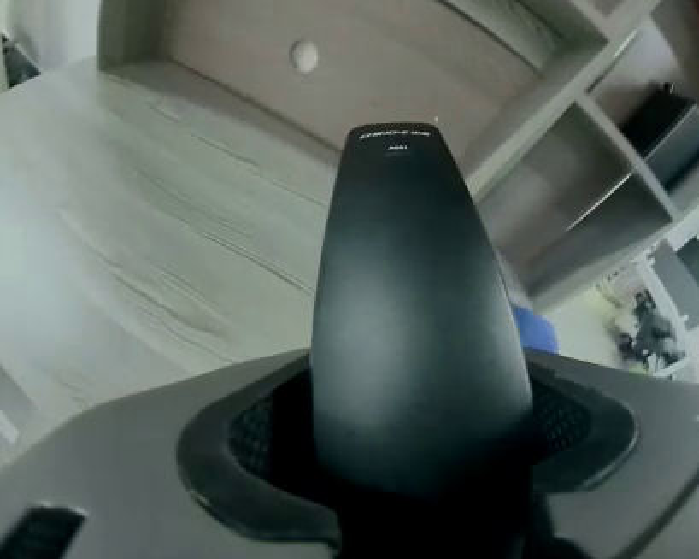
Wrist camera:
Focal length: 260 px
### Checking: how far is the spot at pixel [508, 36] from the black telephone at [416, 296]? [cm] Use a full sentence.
Measured point to point, the spot at pixel [508, 36] and the black telephone at [416, 296] are 34.4cm apart.

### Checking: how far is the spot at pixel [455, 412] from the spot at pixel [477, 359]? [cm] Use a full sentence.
Measured point to point, the spot at pixel [455, 412] and the spot at pixel [477, 359] are 1.7cm apart.

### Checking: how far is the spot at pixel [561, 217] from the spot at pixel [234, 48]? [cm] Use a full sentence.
Measured point to point, the spot at pixel [561, 217] and the spot at pixel [234, 48] are 64.3cm apart.

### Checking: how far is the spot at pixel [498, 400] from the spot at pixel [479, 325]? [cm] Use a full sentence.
Measured point to point, the spot at pixel [498, 400] and the spot at pixel [479, 325] are 2.4cm apart.

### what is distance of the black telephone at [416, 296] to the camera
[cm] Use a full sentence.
The estimated depth of the black telephone at [416, 296] from the camera is 8.7cm.

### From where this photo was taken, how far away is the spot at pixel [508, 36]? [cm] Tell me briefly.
The depth of the spot at pixel [508, 36] is 18.1cm.

